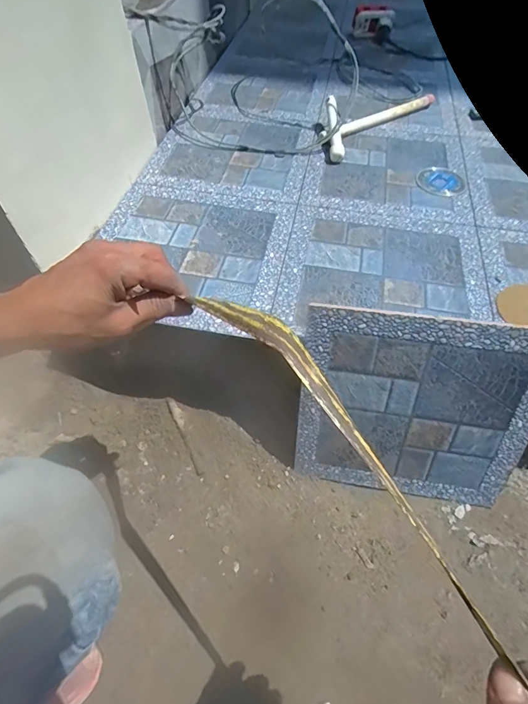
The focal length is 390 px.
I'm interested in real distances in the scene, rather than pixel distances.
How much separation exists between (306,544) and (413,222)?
52.9cm

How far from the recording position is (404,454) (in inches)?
21.91

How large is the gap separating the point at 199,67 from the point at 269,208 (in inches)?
20.93

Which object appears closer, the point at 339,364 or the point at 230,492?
the point at 339,364

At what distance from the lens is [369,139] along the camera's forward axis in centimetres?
79.8

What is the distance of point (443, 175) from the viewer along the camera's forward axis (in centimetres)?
72.0

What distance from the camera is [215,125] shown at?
0.827 meters

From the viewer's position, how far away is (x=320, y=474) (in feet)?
1.990

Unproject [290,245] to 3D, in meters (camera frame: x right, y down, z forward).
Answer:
(0.042, -0.168, 0.611)

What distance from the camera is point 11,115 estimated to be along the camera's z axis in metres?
0.502

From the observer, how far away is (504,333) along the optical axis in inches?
17.05

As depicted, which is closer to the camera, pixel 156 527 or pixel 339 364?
pixel 339 364

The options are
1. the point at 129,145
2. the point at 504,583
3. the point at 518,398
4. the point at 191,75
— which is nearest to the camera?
the point at 518,398

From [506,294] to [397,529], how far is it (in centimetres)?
37.2

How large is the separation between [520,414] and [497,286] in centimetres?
19.0

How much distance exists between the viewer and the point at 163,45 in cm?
74.3

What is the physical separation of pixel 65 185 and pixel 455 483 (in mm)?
769

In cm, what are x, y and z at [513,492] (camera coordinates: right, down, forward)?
(37.1, 20.9, 58.5)

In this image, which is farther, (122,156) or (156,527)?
(122,156)

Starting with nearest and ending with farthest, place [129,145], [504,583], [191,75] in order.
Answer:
1. [504,583]
2. [129,145]
3. [191,75]

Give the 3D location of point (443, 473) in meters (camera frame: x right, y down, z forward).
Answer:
(0.253, 0.171, 0.555)

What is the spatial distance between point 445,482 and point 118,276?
1.707 ft

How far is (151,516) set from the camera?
578 mm
